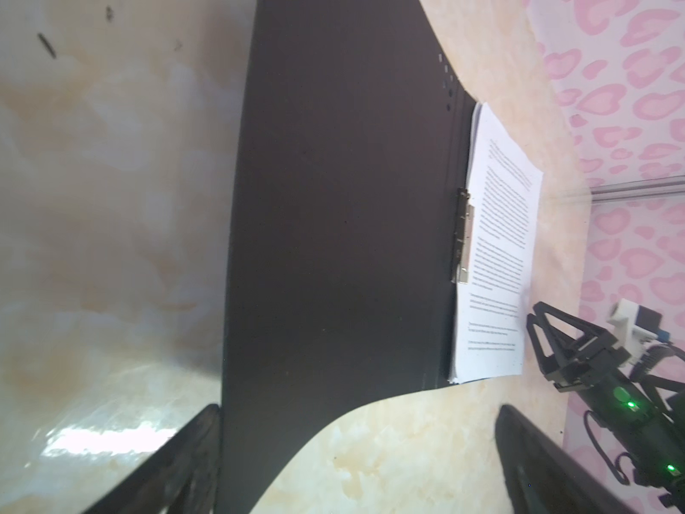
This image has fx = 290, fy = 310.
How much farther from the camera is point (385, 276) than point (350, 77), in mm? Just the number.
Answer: 34
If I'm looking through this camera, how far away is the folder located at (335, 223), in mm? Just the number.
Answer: 186
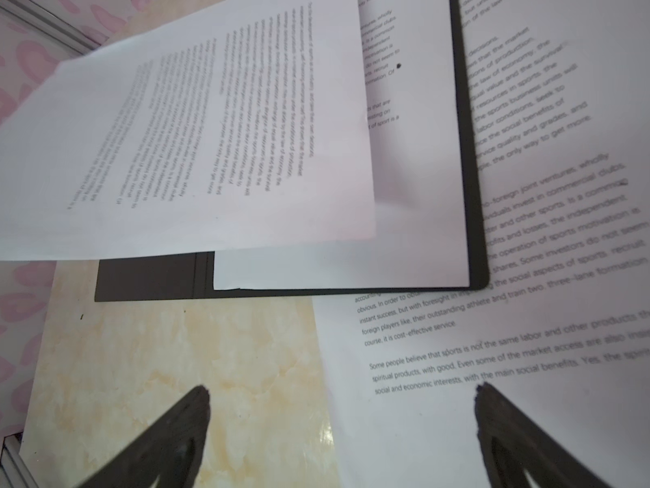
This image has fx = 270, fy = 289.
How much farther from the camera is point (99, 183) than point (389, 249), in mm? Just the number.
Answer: 28
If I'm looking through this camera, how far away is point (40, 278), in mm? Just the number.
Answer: 572
